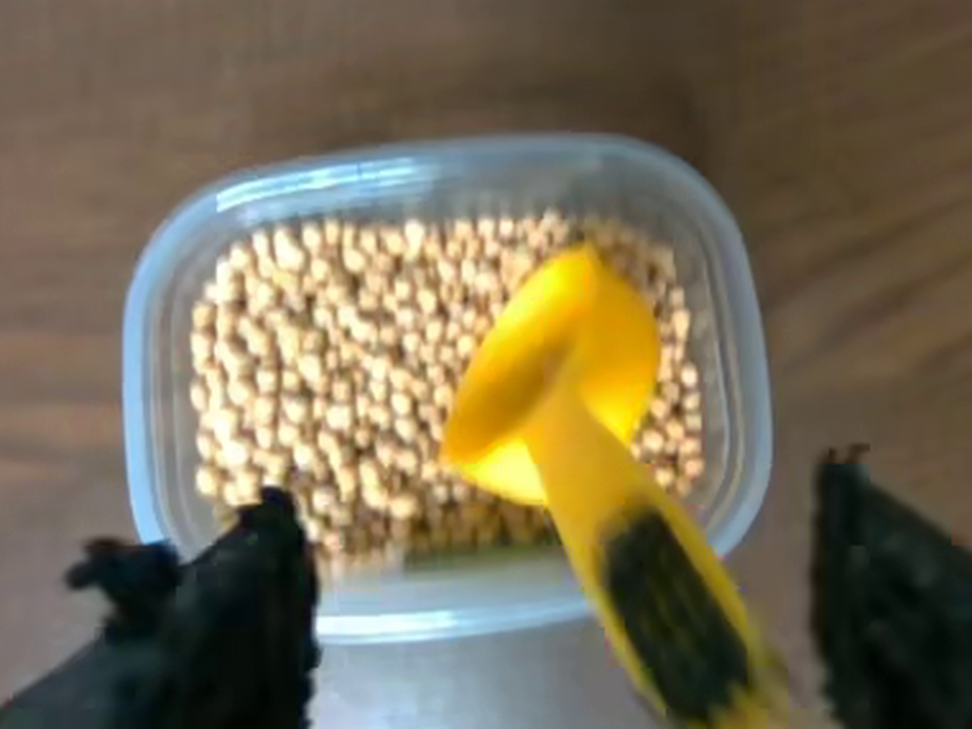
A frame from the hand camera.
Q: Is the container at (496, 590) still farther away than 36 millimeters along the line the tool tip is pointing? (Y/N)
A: Y
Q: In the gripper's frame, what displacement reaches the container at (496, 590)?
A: Left: 1.0 centimeters / down: 8.8 centimeters / forward: 8.2 centimeters
